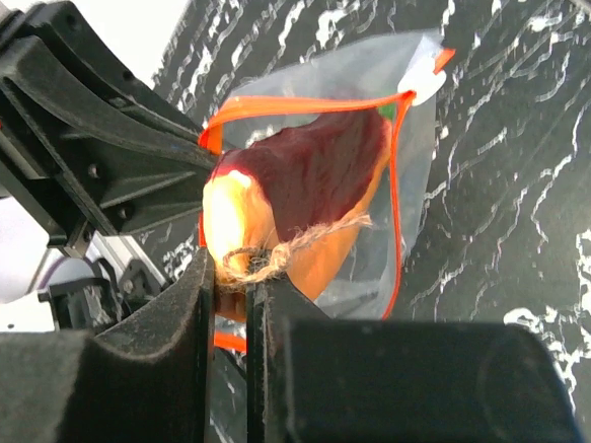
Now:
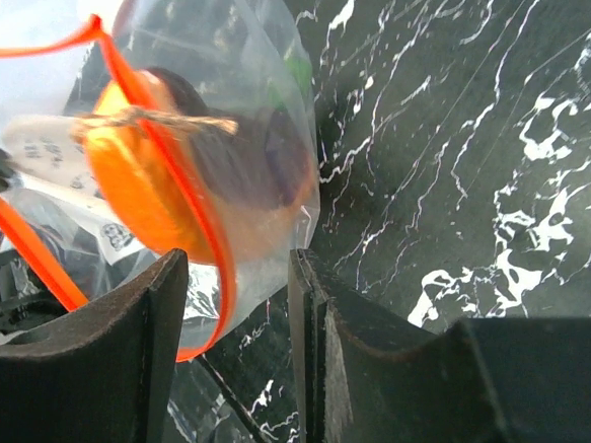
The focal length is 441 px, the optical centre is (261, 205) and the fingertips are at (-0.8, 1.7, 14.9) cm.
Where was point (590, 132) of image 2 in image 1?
out of view
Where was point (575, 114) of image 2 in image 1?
out of view
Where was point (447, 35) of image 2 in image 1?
[523, 93]
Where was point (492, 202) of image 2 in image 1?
[574, 246]
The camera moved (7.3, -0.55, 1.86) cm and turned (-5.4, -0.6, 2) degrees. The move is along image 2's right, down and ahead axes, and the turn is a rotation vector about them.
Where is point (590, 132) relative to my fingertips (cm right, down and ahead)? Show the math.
In image 1: out of view, so can't triangulate
Depth ≈ 26.0 cm
Right of the camera ≈ 19.7 cm
Down from the camera ≈ -4.4 cm
From the fingertips = (right, down, depth) - fingertips = (19.7, -4.4, 26.0) - (-0.8, 1.7, 14.9) = (20.5, -6.1, 11.1) cm
Would closing now pinch that exact spot? no
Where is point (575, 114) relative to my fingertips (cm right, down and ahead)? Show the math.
In image 1: out of view, so can't triangulate
Depth ≈ 26.5 cm
Right of the camera ≈ 19.1 cm
Down from the camera ≈ -5.6 cm
From the fingertips = (right, down, depth) - fingertips = (19.1, -5.6, 26.5) - (-0.8, 1.7, 14.9) = (19.9, -7.3, 11.6) cm
Would closing now pinch that exact spot? no
